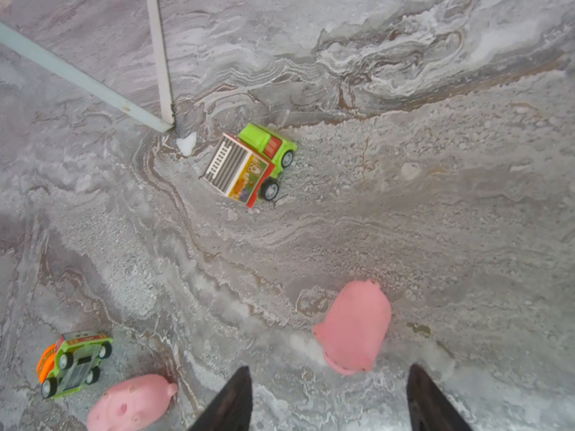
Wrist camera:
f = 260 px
whats the distance gripper tips -> the toy pig near (132,404)
In meters, please. Return JSON.
Answer:
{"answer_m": 0.154}
